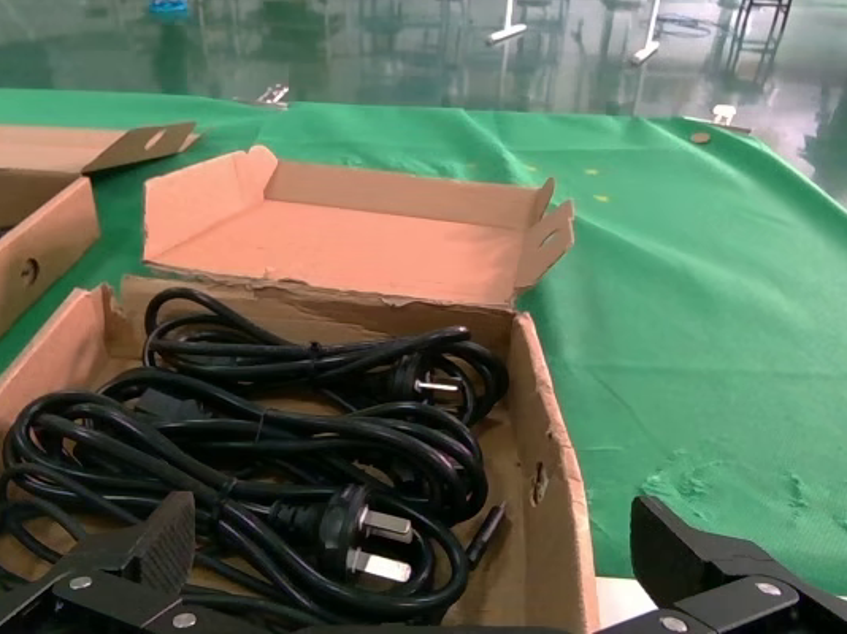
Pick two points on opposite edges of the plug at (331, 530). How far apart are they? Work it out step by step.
Real size ≈ 5.5 cm
Endpoints: (274, 526), (413, 536)
Size in the image = √((413 - 274)² + (536 - 526)²) = 139 px
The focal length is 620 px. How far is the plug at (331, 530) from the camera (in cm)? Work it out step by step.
Distance = focal length × real size / size in the image = 620 × 5.5 / 139 = 24.5 cm
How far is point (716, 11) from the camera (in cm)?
407.4
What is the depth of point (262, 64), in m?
3.363
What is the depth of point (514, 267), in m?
0.423
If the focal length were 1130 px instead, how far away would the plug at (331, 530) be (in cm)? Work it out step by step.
Distance = focal length × real size / size in the image = 1130 × 5.5 / 139 = 44.7 cm
